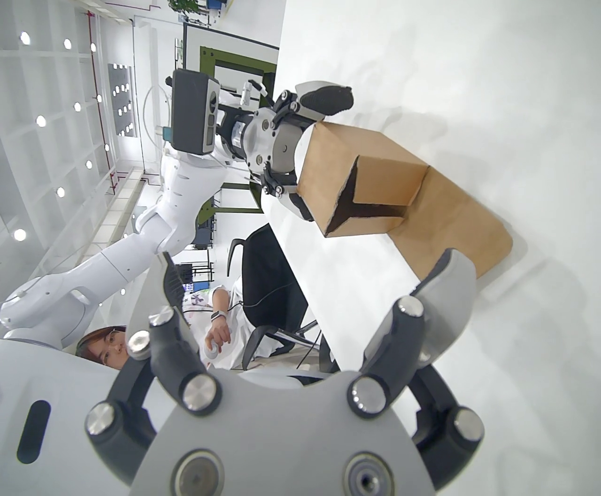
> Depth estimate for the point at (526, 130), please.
5.1 inches
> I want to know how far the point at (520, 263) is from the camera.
5.4 inches
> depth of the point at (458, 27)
6.3 inches
